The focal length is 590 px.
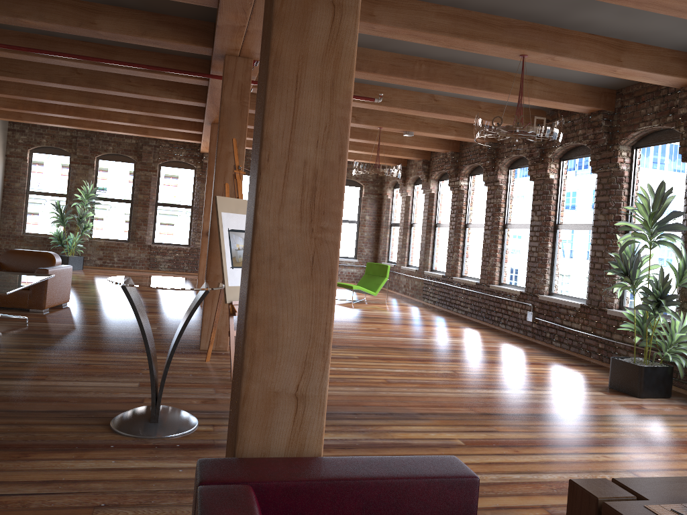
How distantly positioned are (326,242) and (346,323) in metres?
7.07

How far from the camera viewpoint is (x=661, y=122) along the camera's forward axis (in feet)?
21.6

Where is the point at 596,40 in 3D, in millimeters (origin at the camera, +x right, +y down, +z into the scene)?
(2372, -1780, 5581)

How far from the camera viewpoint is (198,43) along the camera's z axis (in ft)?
20.0

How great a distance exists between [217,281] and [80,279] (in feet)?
22.6

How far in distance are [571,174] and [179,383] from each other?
6198 mm

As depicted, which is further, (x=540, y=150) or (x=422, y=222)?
(x=422, y=222)

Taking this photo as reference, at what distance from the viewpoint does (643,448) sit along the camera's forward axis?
13.6ft

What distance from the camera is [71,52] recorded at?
7157mm

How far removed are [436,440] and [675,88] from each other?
191 inches

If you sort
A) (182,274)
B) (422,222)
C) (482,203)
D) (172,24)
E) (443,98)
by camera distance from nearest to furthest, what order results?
(172,24), (443,98), (482,203), (422,222), (182,274)

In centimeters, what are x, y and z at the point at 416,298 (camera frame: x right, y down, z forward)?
(164, 151, 1323)

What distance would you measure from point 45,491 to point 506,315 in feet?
25.6

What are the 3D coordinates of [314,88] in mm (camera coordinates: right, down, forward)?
(-95, -463, 1937)

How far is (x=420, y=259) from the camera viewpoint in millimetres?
13233

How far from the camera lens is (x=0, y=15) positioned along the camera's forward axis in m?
5.67

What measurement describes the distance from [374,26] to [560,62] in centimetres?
187

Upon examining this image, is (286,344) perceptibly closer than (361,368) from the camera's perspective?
Yes

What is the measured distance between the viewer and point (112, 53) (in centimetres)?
727

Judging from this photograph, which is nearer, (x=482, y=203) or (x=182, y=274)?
(x=482, y=203)

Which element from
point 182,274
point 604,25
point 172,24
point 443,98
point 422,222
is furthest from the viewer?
point 182,274

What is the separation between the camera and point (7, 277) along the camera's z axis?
628 cm

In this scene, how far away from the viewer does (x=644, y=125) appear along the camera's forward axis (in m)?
6.84
